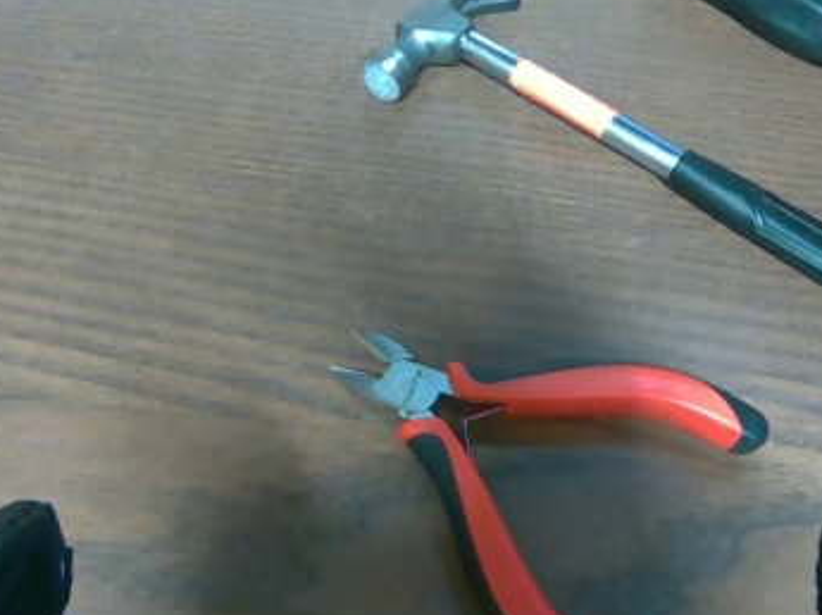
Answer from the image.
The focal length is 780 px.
Q: Is the red pliers less than 20 cm from where the fingers end?
1: Yes 2: No
A: 1
Q: Report the distance the screwdriver lies ahead of the fingertips along the gripper's heading.
1: 20 cm 2: 35 cm
A: 1
Q: Side of the screwdriver with respect to the end effector: left or right?
1: left 2: right
A: 2
Q: What's the image-vertical offset of the screwdriver from the gripper's line in the wrist camera?
1: down: 4 cm 2: up: 4 cm
A: 2
